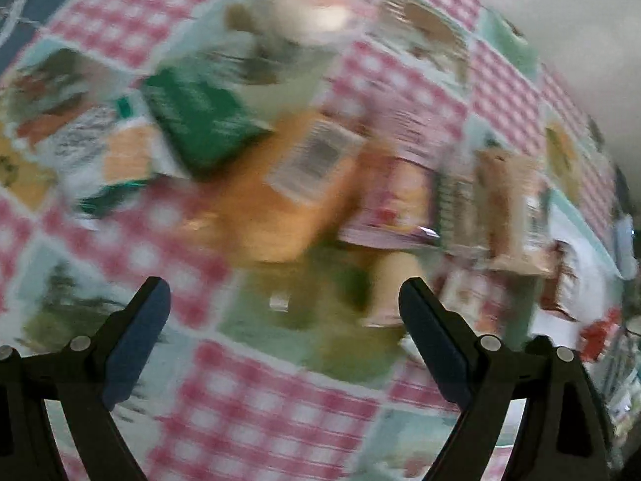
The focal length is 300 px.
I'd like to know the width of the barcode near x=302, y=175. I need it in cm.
Best guess: 2.0 cm.

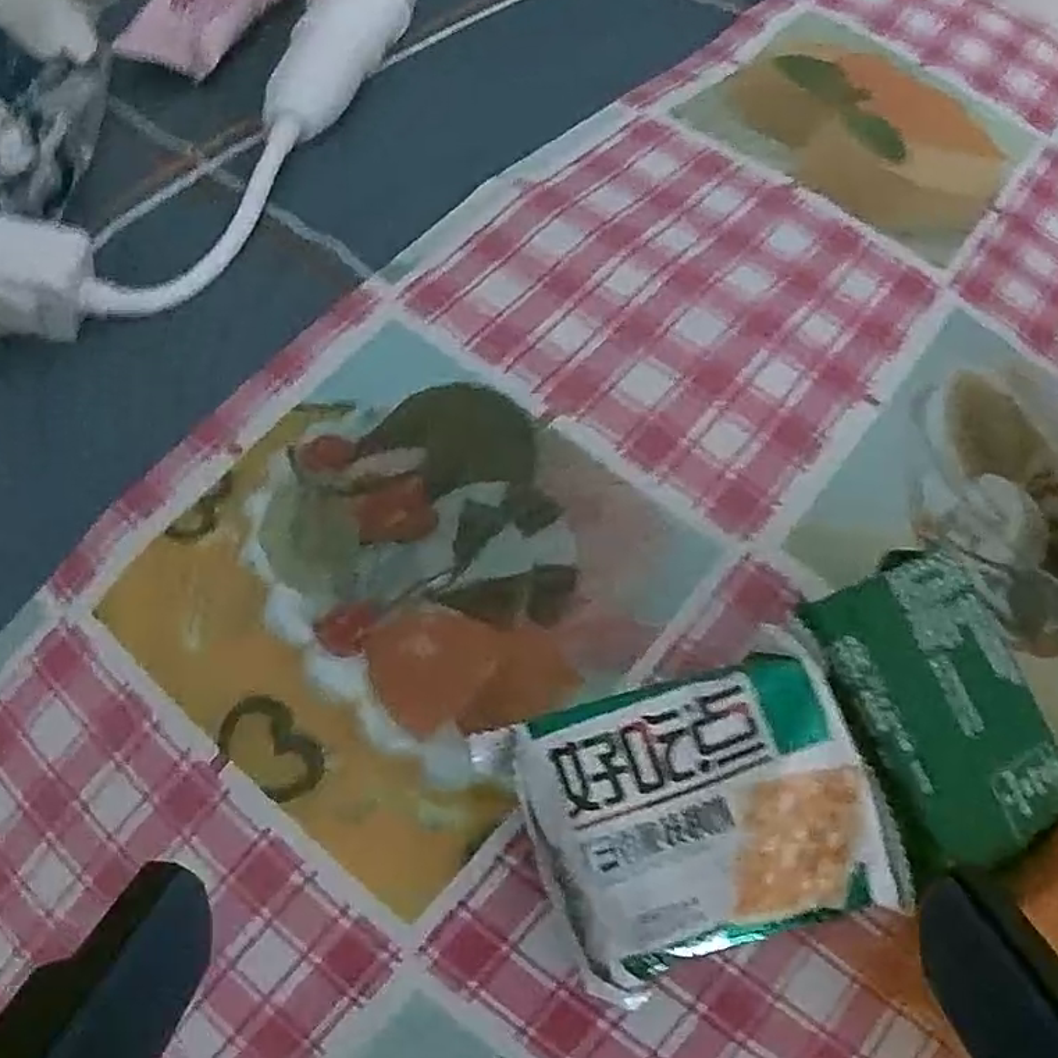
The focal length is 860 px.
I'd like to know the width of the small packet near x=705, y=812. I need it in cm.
Best guess: 6.7 cm.

